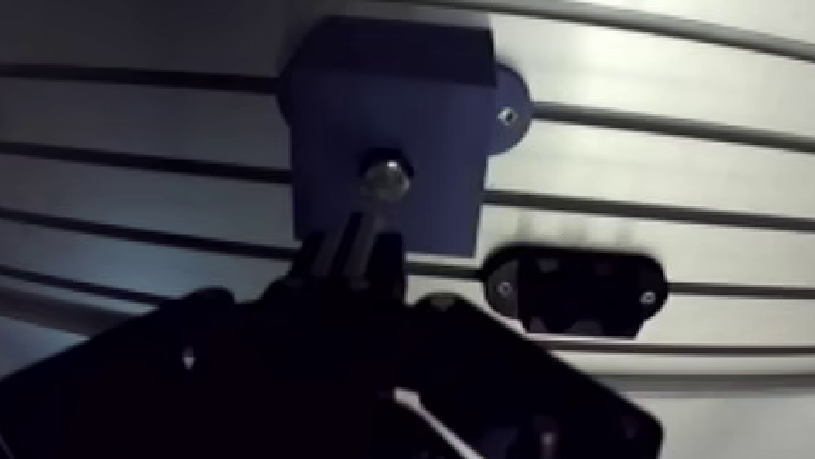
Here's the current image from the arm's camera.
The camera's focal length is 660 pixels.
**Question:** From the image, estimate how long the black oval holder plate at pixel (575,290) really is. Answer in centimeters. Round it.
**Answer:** I'd guess 10 centimeters.

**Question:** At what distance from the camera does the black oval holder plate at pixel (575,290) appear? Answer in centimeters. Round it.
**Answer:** It's roughly 34 centimeters from the lens.

